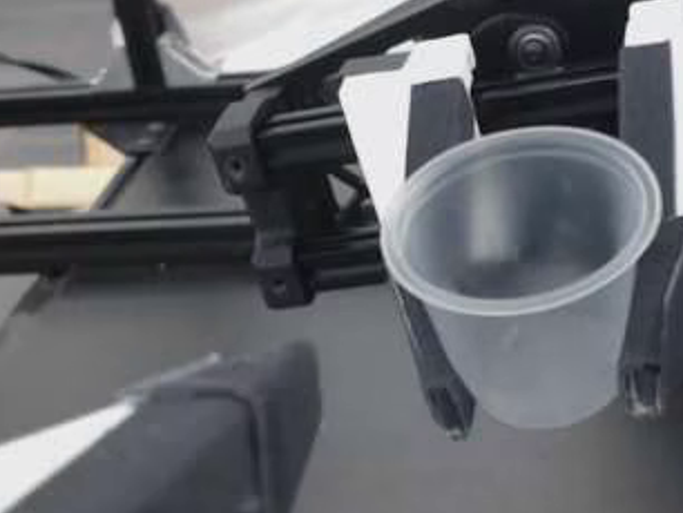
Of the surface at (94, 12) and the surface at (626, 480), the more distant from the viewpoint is the surface at (94, 12).
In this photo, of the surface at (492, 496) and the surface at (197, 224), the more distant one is the surface at (197, 224).
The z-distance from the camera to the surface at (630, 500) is 49 centimetres.
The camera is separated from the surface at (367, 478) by 53 centimetres.
